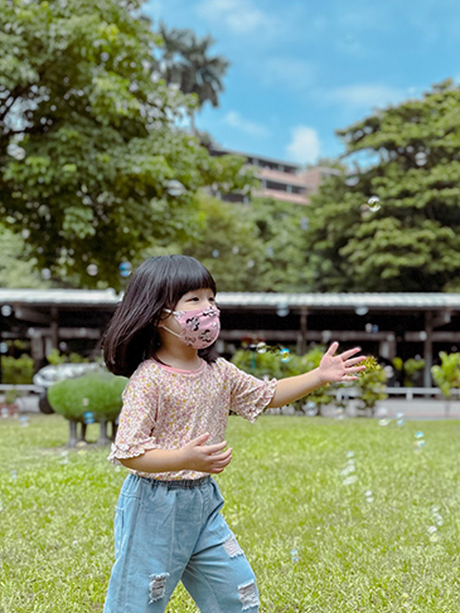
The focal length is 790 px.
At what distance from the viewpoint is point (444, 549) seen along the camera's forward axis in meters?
4.55

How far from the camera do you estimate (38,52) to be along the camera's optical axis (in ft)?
45.9

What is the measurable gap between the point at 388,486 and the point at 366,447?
2.99 m

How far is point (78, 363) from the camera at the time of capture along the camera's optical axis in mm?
20948

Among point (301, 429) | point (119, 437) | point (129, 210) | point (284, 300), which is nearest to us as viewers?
point (119, 437)

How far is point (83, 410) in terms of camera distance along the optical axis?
9.20 metres

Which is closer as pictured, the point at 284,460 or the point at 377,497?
the point at 377,497

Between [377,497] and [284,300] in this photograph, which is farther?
[284,300]

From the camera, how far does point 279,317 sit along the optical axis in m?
23.1

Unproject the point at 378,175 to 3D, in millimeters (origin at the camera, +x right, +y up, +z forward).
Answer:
(5763, 5060, 30848)

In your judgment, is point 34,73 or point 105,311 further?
point 105,311

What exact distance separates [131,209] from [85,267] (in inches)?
71.0

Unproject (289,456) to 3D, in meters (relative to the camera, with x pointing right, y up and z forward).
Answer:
(0.66, -1.66, 8.72)

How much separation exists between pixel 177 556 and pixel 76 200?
40.3 ft

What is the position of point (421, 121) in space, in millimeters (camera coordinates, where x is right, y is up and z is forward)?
(7358, 7094, 30624)

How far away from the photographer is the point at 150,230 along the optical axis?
610 inches

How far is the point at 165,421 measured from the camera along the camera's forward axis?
2.47 m

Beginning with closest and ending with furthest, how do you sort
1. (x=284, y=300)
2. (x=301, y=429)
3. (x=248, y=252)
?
(x=301, y=429) → (x=284, y=300) → (x=248, y=252)

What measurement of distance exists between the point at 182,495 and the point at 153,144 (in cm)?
1249

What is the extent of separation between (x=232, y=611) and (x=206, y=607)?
93 millimetres

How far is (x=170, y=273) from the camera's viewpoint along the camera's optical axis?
8.09 feet

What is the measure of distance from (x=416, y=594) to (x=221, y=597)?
1.58m

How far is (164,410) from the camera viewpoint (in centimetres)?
246
